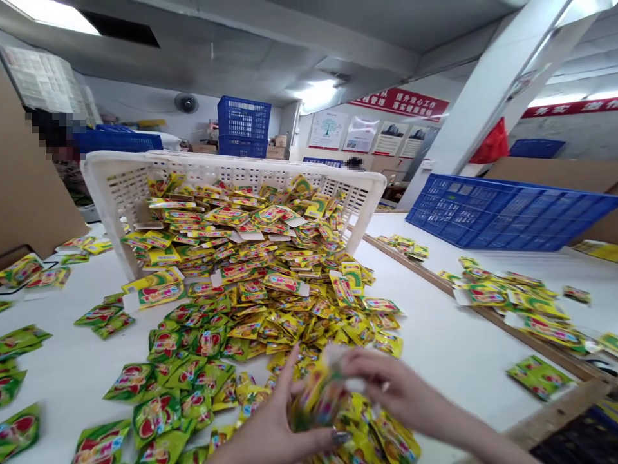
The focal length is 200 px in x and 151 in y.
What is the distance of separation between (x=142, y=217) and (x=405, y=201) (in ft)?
7.392

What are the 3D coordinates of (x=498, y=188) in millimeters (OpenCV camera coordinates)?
(842, -264, 1036)

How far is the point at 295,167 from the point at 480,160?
6.713ft

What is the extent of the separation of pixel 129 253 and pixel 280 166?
0.437 m

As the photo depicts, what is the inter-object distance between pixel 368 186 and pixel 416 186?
6.068ft

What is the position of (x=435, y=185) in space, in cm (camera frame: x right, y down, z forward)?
(75.9, -38.2, 135.2)

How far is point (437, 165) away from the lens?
1988 mm

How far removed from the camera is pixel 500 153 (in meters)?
1.687

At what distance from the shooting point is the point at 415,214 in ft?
4.908

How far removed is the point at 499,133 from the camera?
1.592m

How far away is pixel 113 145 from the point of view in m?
1.707

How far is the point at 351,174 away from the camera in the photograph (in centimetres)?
48.4

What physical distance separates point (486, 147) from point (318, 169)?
75.06 inches

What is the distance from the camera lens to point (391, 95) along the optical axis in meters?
4.527

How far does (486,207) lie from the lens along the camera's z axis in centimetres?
109.3

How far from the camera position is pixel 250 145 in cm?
234.4

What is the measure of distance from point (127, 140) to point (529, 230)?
3142 mm

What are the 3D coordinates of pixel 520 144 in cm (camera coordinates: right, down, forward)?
(459.2, -256.2, 510.4)
